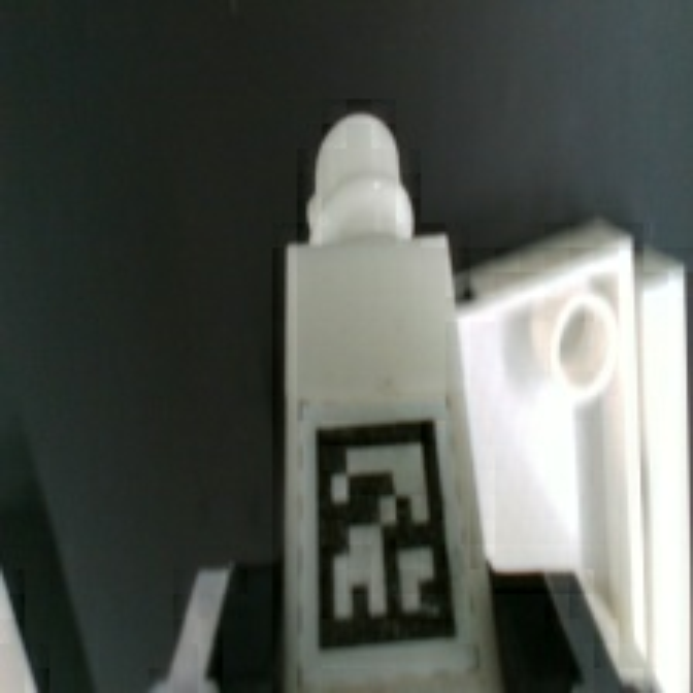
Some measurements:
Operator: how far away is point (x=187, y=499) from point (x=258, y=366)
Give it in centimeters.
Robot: I'd say 6.0 cm.
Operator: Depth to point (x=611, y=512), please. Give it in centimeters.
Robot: It's roughly 27.4 cm from the lens.
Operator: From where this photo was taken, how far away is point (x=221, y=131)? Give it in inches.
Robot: Looks like 9.6 in.
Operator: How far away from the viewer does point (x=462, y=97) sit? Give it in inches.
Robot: 9.7 in from the camera.
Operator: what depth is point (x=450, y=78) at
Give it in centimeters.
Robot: Estimated at 24.6 cm.
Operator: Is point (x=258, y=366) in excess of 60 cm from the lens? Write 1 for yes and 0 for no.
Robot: 0
